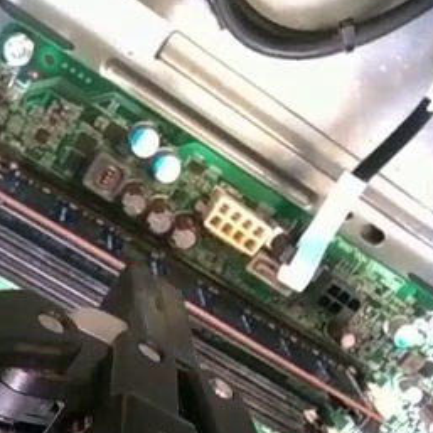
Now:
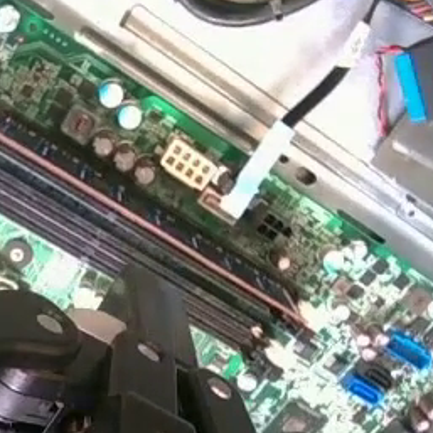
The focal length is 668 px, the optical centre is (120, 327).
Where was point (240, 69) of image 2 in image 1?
[298, 110]
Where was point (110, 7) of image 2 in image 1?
[144, 35]
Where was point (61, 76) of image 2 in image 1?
[83, 119]
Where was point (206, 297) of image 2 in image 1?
[252, 377]
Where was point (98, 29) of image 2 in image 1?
[128, 61]
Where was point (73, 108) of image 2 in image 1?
[98, 158]
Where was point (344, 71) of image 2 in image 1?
[431, 114]
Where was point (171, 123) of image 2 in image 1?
[215, 175]
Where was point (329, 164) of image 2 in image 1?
[400, 219]
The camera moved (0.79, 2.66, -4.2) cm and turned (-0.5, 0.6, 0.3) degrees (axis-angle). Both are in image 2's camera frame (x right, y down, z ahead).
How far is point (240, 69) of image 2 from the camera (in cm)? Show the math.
In image 1: (298, 110)
Lens distortion: small
Without the rotation = (298, 110) rotated by (0.5, -0.6, -0.3) degrees = (290, 103)
Shift in x = 290 − 240 = 50 px
Pixels from centre = 290 − 120 = 170 px
Depth = (focal length × move right − pixels from centre × move ahead) ÷ shift = (668 × 0.79 − 170 × (-4.2)) ÷ 50 = (527.72 − (-714)) ÷ 50 = 1241.72 ÷ 50 = 24.8 cm
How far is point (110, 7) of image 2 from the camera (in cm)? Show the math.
In image 1: (144, 35)
Lens distortion: small
Without the rotation = (144, 35) rotated by (0.5, -0.6, -0.3) degrees = (136, 28)
Shift in x = 136 − 110 = 26 px
Pixels from centre = 136 − 120 = 16 px
Depth = (focal length × move right − pixels from centre × move ahead) ÷ shift = (668 × 0.79 − 16 × (-4.2)) ÷ 26 = (527.72 − (-67.2)) ÷ 26 = 594.92 ÷ 26 = 22.9 cm
